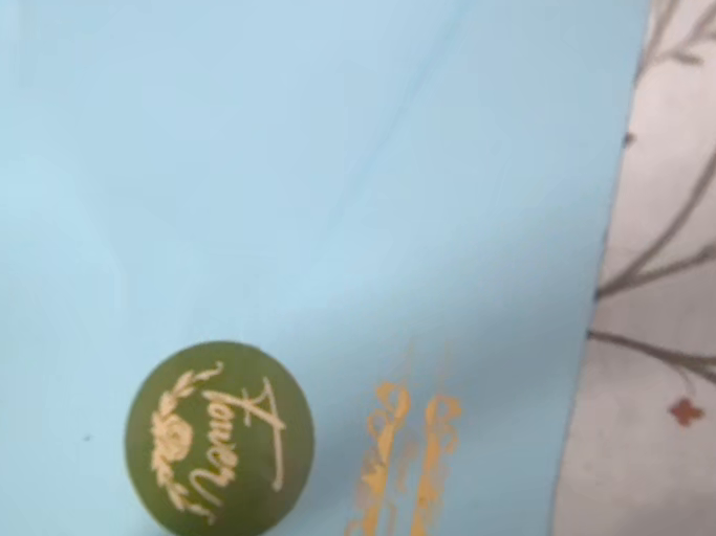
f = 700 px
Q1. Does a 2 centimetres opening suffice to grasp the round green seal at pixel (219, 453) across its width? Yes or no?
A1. No.

